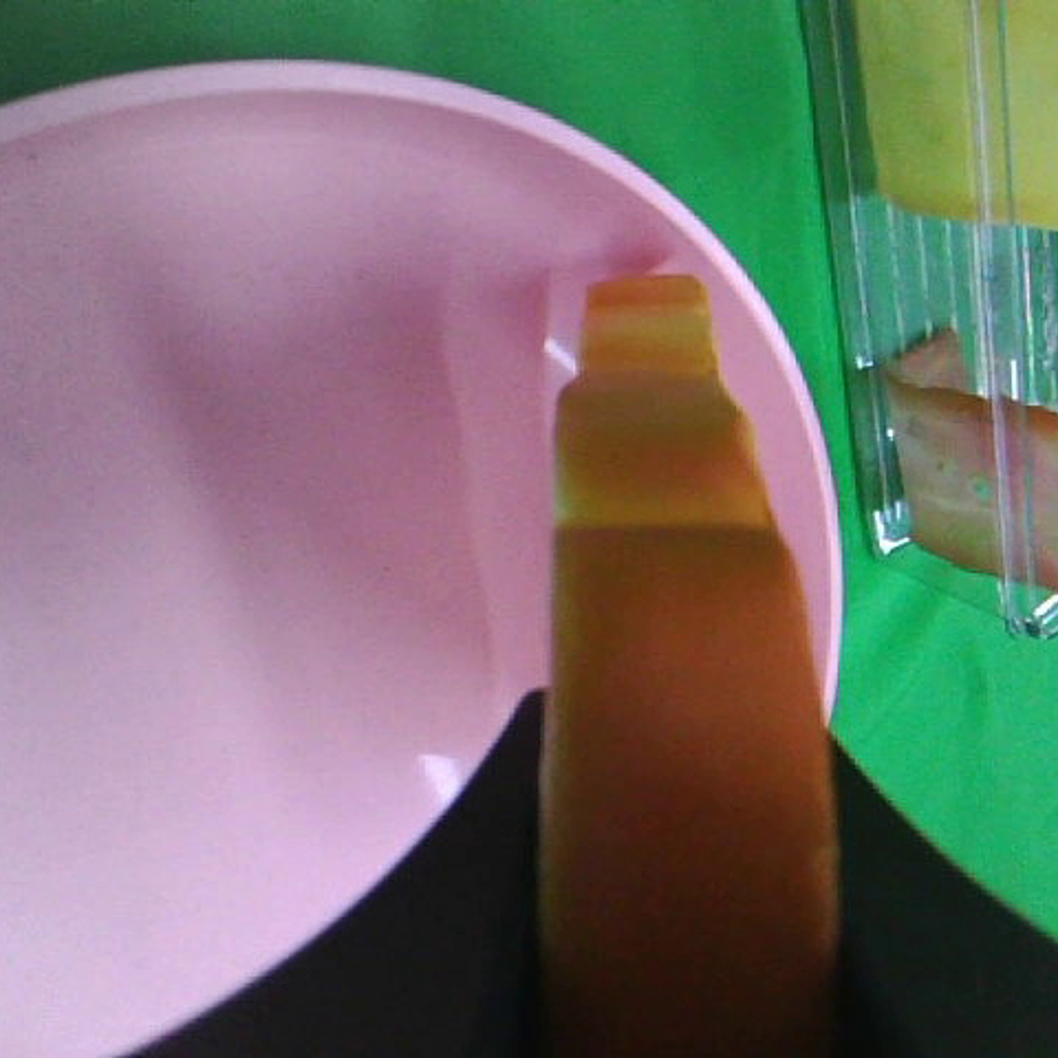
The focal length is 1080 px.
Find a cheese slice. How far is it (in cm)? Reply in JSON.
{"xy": [691, 909], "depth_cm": 7.1}
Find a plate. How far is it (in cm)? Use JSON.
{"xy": [258, 292], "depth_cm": 15.8}
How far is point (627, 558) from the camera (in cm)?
8.3
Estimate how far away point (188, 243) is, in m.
0.150
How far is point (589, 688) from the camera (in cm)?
7.7
